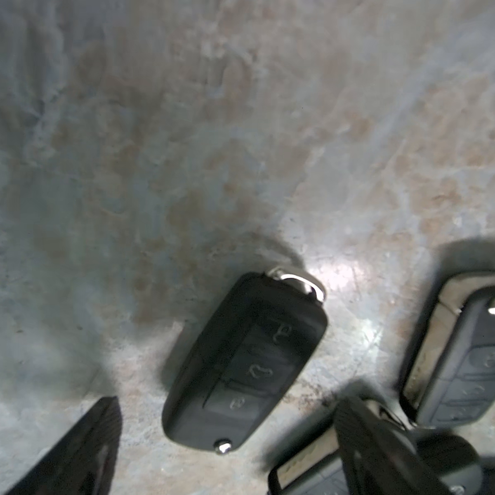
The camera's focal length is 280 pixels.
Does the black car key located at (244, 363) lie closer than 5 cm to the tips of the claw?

yep

